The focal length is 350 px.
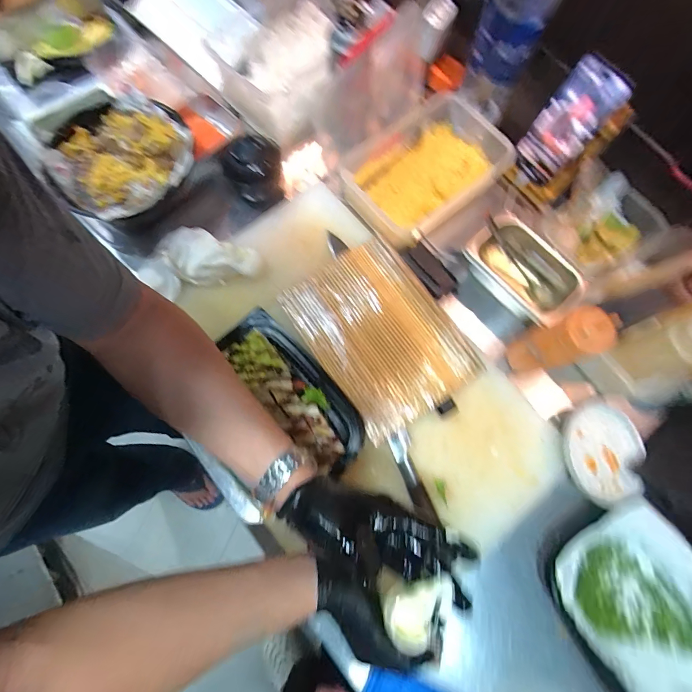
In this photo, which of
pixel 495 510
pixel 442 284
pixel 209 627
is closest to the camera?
pixel 209 627

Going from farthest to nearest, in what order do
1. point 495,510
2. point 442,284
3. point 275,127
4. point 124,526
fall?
point 124,526 > point 275,127 > point 442,284 > point 495,510

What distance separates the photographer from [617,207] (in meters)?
0.54

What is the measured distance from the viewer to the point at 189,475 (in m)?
1.24

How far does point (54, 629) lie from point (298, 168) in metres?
0.66

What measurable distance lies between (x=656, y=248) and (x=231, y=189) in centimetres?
65.3

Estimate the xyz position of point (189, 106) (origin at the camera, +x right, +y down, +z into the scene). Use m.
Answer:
(-0.271, -0.414, 0.609)

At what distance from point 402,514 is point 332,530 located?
0.208ft

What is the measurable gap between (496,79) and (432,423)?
1.826 feet

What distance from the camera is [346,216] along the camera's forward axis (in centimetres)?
59.3

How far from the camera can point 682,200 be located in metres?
0.52

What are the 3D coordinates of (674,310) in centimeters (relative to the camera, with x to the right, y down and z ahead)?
(40.2, -4.4, 43.1)

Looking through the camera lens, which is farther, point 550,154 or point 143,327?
point 550,154

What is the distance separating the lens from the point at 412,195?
58.9cm

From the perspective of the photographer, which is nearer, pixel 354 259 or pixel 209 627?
pixel 209 627

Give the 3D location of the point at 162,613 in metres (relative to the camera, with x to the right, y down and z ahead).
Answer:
(-0.149, 0.217, 0.286)

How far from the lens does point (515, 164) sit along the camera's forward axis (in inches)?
23.30

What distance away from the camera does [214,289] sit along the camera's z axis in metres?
0.55

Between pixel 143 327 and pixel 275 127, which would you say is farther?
pixel 275 127

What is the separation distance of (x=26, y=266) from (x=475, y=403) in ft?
1.64

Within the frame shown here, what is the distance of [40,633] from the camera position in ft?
0.84

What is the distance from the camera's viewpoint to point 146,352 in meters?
0.33

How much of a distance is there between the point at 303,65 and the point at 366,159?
0.586 feet
